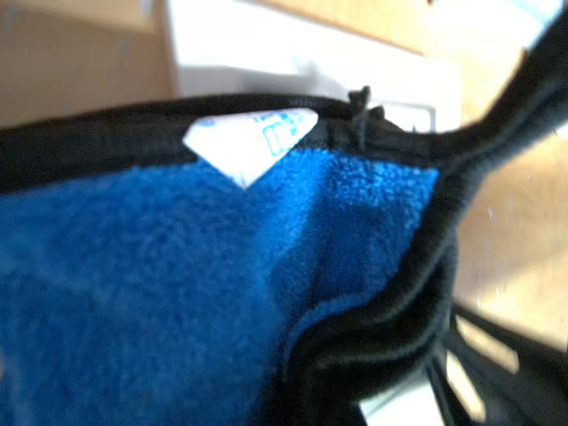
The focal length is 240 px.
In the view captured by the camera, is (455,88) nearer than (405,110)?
No

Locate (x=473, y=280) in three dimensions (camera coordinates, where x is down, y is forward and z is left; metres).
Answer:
(0.060, 0.212, -0.181)

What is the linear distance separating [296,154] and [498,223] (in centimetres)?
26.4

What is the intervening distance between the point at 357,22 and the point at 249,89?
6.9 centimetres

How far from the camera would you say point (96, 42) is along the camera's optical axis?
0.074 meters

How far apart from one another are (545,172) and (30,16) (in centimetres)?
44.1

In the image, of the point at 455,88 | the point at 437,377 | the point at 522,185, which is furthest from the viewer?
the point at 522,185

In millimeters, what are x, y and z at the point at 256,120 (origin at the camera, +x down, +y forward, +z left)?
(-25, 69, 7)

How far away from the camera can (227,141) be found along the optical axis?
0.070 meters

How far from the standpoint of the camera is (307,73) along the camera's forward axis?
101 mm

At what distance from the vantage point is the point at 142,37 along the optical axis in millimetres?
78

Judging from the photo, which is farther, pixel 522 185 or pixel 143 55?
pixel 522 185

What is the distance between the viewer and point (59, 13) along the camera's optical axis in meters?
0.070

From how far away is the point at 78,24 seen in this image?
2.84 inches

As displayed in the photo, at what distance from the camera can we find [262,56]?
9.1 centimetres

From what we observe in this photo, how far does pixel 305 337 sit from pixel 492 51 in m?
0.246

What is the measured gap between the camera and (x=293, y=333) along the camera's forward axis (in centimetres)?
8.7

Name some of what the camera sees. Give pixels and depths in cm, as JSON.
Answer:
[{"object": "white label", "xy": [251, 147], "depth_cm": 7.1}]
